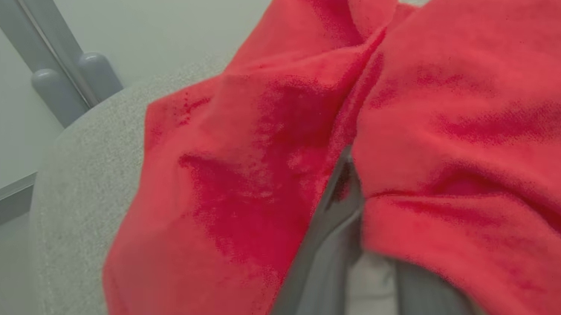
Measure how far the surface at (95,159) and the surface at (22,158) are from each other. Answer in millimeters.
About 501 mm, straight-line.
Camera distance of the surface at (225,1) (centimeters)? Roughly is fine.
The surface at (225,1) sits about 66 cm away.
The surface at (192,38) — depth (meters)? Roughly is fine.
Estimated at 0.68 m.
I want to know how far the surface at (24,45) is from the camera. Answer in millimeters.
About 577 mm from the camera.
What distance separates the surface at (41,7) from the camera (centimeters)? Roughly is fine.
56 cm from the camera.
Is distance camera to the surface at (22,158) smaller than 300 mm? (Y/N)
N.
